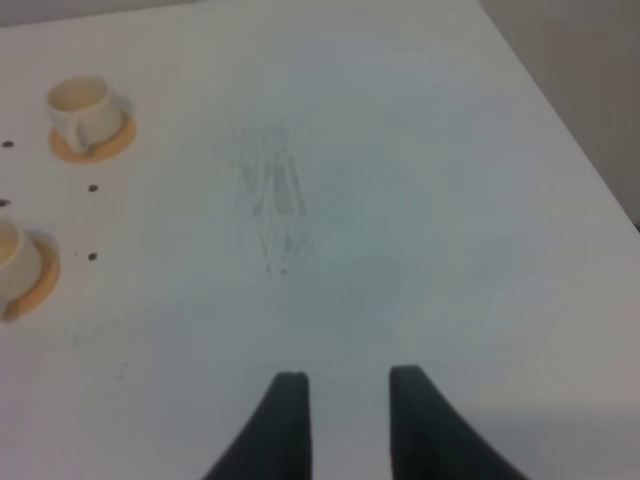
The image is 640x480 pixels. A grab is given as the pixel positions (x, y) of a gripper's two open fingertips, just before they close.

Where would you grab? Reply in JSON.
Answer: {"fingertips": [[41, 135], [134, 106]]}

